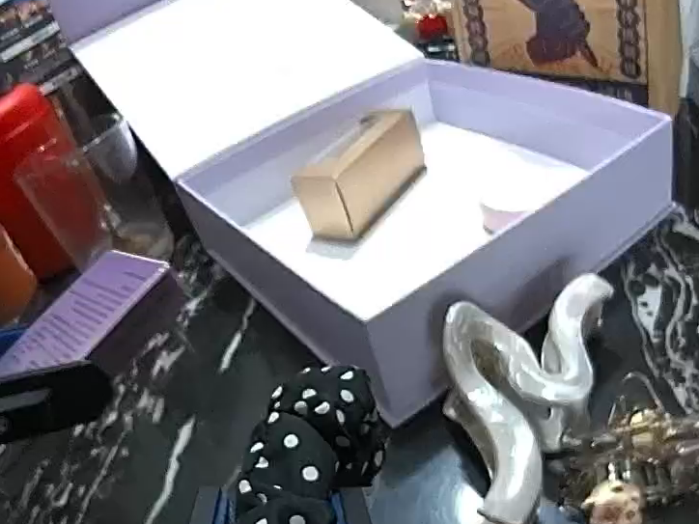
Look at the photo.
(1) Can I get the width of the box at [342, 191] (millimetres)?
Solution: 52 millimetres
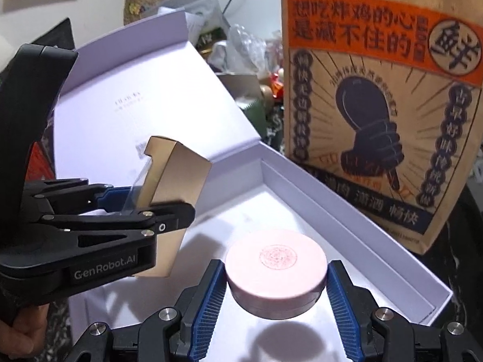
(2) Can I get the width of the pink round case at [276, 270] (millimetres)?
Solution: 44 millimetres
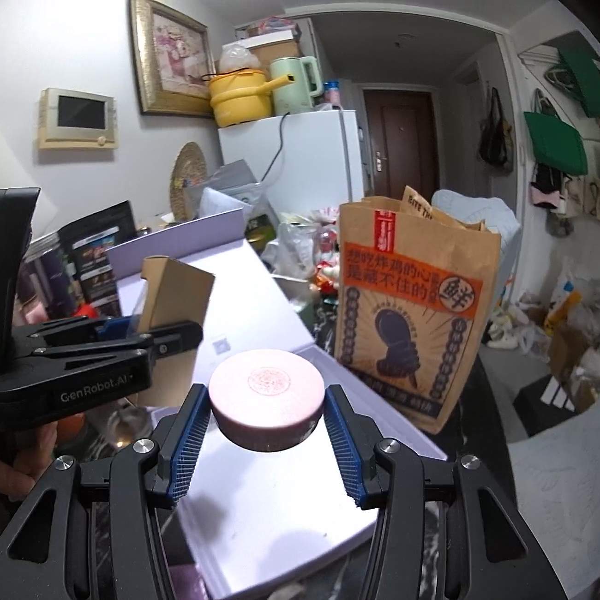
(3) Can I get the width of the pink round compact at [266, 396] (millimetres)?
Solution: 45 millimetres
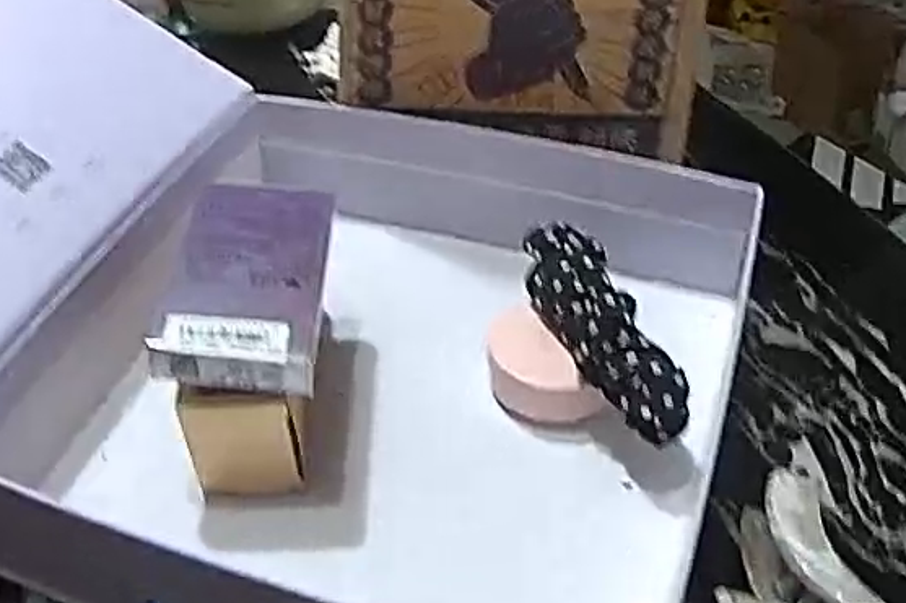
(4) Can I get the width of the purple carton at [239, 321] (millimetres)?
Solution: 48 millimetres
